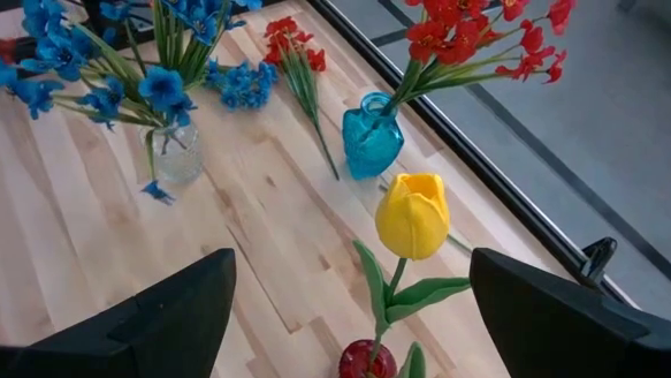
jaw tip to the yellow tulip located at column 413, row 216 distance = 2.3 inches
